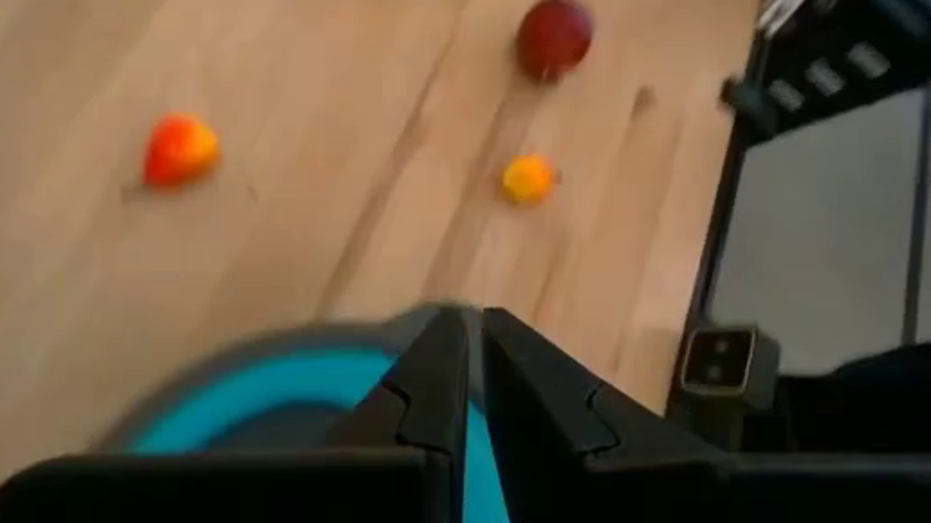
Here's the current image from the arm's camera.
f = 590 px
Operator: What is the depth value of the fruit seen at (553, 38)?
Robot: ~352 mm
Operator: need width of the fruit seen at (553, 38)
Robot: ~43 mm
